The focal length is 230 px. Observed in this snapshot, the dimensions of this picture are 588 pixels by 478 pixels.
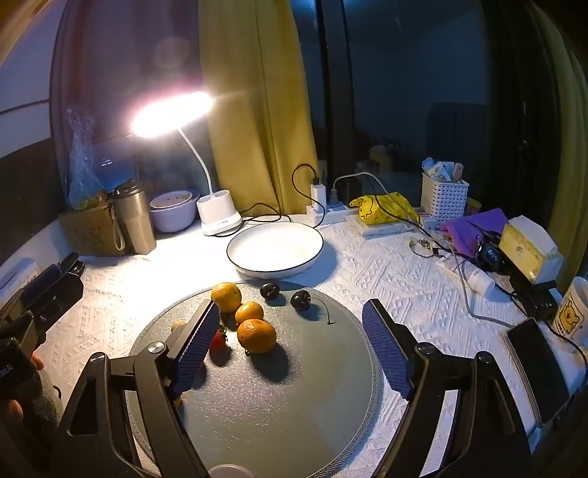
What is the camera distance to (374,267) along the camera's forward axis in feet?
1.223

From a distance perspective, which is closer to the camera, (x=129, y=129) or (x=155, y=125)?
(x=155, y=125)

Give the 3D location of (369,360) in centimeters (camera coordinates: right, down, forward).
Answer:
(8.7, 13.5, 21.9)

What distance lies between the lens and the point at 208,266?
0.414 m

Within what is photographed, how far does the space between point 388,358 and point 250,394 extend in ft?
0.595

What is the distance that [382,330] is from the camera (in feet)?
0.288

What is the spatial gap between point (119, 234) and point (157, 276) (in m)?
0.153

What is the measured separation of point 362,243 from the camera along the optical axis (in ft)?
1.455

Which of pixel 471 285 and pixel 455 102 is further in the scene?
pixel 455 102

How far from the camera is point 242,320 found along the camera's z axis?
0.855 ft

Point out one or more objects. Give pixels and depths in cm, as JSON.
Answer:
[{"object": "grey round mat", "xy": [279, 404], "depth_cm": 18.3}, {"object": "empty white bowl", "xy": [275, 247], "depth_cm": 45.1}]

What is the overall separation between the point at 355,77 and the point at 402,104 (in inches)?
6.51

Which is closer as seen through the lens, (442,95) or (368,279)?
(368,279)

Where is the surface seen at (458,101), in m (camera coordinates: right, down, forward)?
(0.564, -0.472, 0.499)

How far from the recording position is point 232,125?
46.4cm

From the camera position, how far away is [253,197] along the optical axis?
0.591 metres

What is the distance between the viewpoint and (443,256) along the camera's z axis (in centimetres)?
36.2

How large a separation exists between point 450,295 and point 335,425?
0.257 metres
